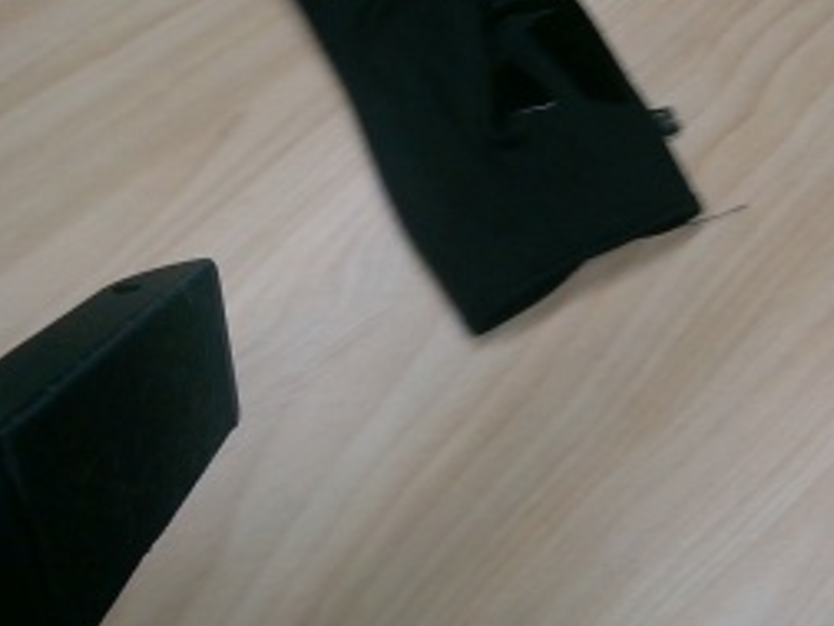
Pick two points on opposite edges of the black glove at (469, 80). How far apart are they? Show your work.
Physical size ≈ 9.3 cm
Endpoints: (367, 136), (588, 16)
Size in pixels = √((588 - 367)² + (136 - 16)²) = 251 px
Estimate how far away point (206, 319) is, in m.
0.080
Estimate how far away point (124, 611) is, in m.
0.193
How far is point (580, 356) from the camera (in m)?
0.229
